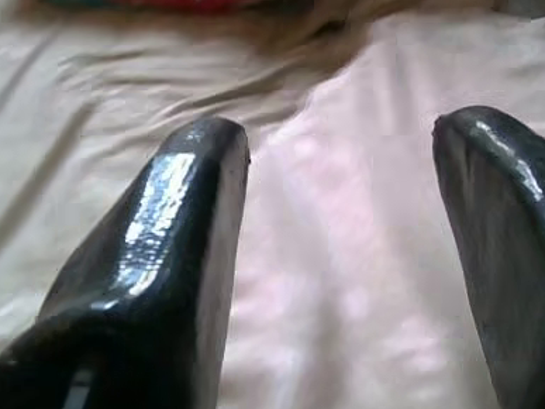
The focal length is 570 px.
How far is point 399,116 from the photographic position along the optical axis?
0.460 meters

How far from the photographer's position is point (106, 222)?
6.9cm

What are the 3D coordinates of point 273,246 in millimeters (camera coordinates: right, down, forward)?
(2, 27, 381)

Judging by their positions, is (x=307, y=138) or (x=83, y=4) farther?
(x=83, y=4)

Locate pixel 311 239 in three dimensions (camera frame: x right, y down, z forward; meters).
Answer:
(0.027, 0.022, 0.374)

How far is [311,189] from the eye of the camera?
415 mm

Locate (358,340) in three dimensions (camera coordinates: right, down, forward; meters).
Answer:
(0.046, 0.072, 0.305)

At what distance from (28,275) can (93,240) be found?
0.526 m

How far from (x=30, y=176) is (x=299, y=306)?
1.468 ft

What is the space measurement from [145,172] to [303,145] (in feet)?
1.288

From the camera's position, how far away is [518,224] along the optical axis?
2.64 inches

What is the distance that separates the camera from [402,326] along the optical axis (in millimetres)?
304

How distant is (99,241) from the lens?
0.066 metres

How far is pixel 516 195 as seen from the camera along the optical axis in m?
0.068

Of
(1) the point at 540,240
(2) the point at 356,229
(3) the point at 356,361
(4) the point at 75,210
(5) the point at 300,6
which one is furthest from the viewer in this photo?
(5) the point at 300,6

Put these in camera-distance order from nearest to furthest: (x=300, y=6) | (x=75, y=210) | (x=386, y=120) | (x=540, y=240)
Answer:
1. (x=540, y=240)
2. (x=386, y=120)
3. (x=75, y=210)
4. (x=300, y=6)

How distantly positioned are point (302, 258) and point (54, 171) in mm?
407

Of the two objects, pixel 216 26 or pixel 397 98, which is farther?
pixel 216 26

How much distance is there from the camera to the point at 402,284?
32.6 cm

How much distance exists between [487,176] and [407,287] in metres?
0.256

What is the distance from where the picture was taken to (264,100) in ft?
2.269

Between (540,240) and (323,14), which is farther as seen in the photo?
(323,14)
